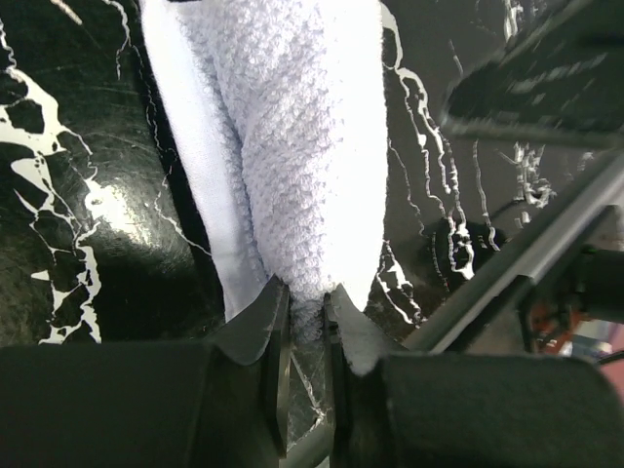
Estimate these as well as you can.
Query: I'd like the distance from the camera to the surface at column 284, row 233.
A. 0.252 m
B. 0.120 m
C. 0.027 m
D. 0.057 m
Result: B. 0.120 m
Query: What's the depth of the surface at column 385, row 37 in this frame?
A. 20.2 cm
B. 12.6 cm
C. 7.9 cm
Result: A. 20.2 cm
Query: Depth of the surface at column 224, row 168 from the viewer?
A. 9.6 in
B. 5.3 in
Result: B. 5.3 in
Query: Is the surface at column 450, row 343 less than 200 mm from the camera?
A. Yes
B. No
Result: B. No
